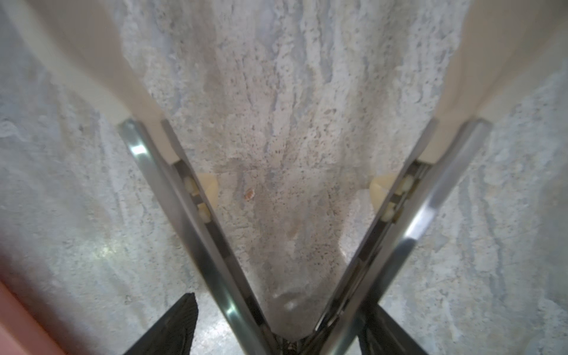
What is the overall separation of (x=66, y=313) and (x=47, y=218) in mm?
50

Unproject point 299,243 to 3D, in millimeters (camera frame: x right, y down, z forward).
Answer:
(13, 25, 103)

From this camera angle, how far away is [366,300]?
7.4 cm

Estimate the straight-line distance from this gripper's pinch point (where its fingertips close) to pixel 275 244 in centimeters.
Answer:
2.7

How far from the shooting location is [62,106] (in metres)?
0.09

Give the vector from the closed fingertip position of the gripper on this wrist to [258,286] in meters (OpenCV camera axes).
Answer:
(-0.007, -0.004, 0.012)

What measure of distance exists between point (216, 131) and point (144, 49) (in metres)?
0.05

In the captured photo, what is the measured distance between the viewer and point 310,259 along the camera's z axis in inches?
4.10

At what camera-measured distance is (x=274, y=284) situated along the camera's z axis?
10.6 cm

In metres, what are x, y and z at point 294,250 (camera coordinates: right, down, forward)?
(0.011, 0.028, 0.103)

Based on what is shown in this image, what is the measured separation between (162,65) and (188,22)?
0.02 meters

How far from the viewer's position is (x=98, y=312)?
10.7cm

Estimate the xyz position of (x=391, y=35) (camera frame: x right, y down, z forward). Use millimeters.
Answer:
(53, -66, 90)

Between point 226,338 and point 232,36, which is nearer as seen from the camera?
point 232,36

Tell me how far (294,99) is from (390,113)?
0.151 feet

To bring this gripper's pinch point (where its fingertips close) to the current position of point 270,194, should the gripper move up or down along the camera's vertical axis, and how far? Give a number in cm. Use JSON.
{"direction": "up", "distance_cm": 4.9}

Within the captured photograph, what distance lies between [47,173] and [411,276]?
191 millimetres

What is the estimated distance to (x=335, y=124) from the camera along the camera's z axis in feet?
0.31

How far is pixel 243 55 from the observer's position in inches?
3.57

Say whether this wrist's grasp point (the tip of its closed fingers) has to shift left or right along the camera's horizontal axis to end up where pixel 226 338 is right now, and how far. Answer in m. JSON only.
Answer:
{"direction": "left", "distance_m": 0.024}

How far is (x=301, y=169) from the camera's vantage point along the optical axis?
0.10 m

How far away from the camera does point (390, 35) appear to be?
0.295 feet

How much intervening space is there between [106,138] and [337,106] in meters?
0.11
